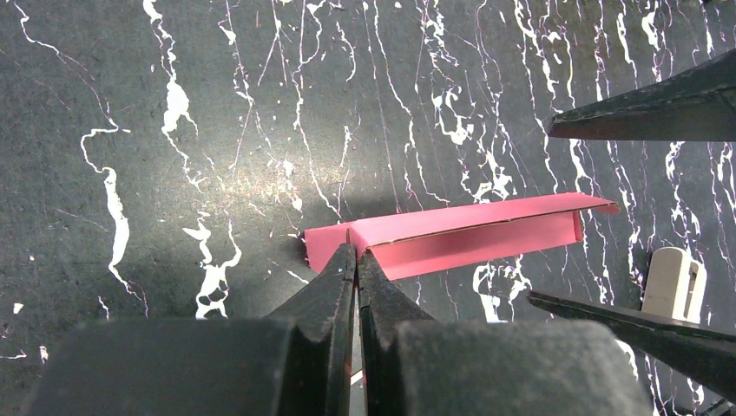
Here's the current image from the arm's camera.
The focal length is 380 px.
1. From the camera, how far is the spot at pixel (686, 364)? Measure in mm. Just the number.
107
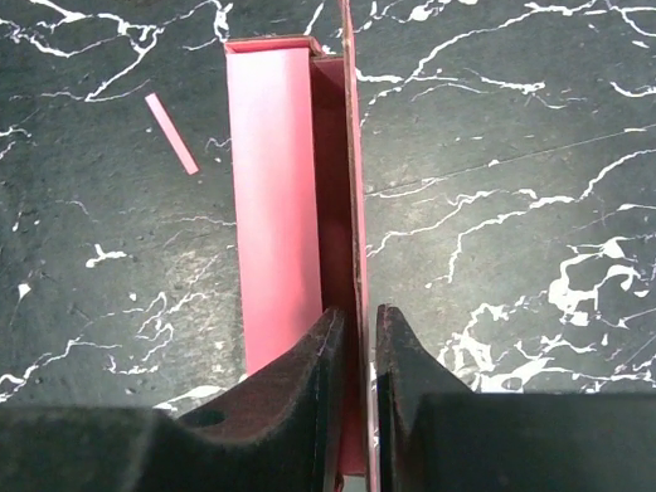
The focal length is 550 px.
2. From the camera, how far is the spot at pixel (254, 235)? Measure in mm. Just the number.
151
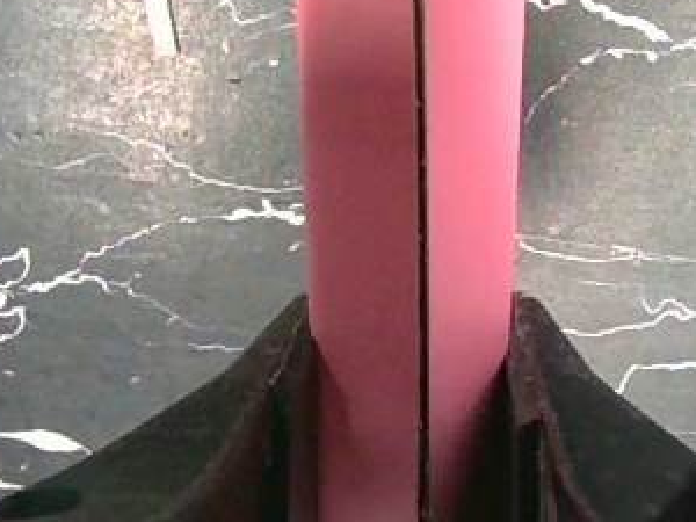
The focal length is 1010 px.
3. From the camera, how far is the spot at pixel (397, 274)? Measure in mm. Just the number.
110
